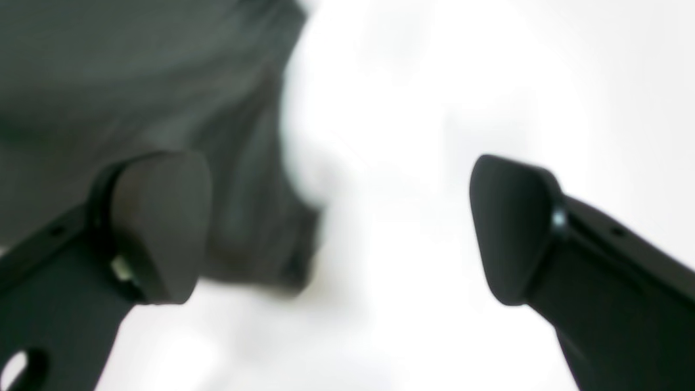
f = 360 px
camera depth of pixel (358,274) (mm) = 197
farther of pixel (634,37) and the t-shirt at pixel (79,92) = pixel (634,37)
